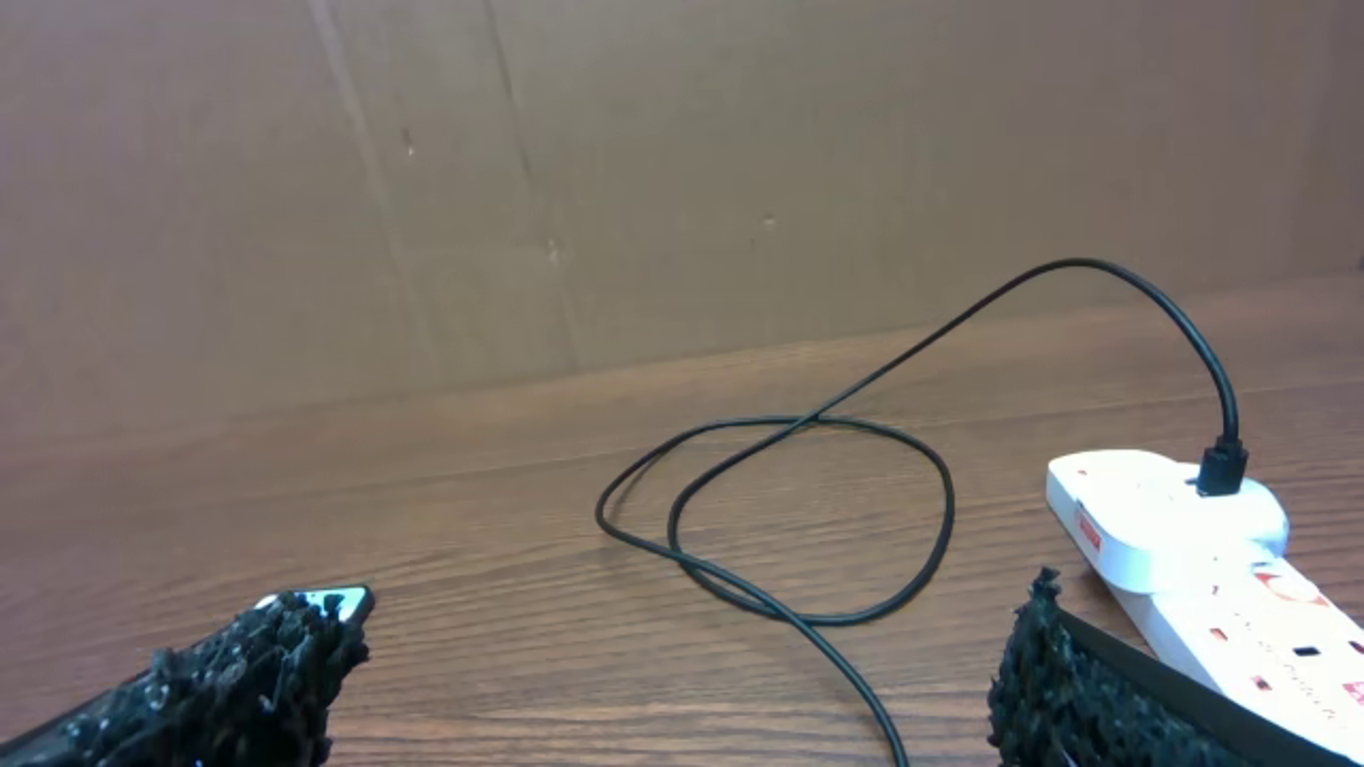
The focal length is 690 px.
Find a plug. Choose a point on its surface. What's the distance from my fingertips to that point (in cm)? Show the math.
Where the fingertips would meet: at (674, 634), depth: about 9.5 cm
Plug: at (1224, 457), depth: about 27.1 cm
Forward = object depth - fingertip depth = 27.1 - 9.5 = 17.6 cm
Right of the fingertips: about 21.7 cm
Down from the fingertips: about -0.4 cm
Total distance = sqrt(forward^2 + right^2 + down^2) = sqrt(17.6^2 + 21.7^2 + (-0.4)^2) = 27.9 cm
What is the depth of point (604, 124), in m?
0.570
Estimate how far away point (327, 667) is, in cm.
9.1
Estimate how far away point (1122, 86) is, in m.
0.525
